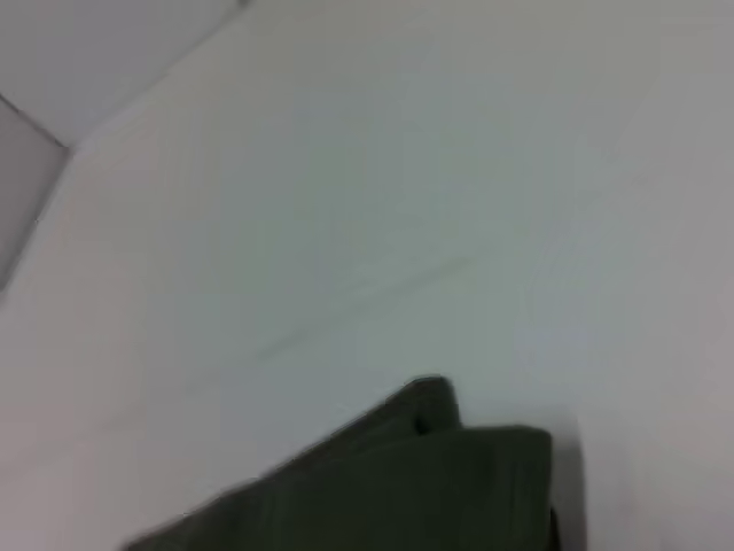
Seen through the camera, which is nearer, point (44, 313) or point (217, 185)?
point (217, 185)

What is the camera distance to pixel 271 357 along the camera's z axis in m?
0.423

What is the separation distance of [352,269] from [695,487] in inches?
9.43

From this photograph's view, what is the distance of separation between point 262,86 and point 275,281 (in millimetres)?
310

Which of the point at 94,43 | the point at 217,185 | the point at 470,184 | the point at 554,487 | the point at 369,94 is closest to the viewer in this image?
the point at 554,487

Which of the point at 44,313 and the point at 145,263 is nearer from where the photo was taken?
the point at 145,263

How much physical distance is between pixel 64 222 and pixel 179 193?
0.291 m

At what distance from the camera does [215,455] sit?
40.4 cm

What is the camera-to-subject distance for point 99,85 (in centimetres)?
103.5

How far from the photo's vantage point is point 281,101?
650 millimetres

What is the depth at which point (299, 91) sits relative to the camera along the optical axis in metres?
0.633

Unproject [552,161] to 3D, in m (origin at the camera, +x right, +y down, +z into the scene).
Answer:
(0.091, -0.060, 0.356)

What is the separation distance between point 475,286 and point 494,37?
206 millimetres

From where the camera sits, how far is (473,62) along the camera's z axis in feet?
1.521

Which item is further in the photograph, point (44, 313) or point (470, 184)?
point (44, 313)

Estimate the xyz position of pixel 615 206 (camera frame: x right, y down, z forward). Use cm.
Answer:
(10.8, -3.2, 31.1)

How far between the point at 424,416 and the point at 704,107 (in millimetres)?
184

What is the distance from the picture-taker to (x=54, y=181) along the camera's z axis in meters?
1.058

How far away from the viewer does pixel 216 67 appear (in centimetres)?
84.6

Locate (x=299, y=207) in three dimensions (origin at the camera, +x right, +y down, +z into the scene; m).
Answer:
(-0.054, -0.052, 0.508)

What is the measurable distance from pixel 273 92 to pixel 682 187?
0.466 m

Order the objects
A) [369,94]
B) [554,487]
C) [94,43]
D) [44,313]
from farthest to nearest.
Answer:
[94,43] > [44,313] > [369,94] > [554,487]

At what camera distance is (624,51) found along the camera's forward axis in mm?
369
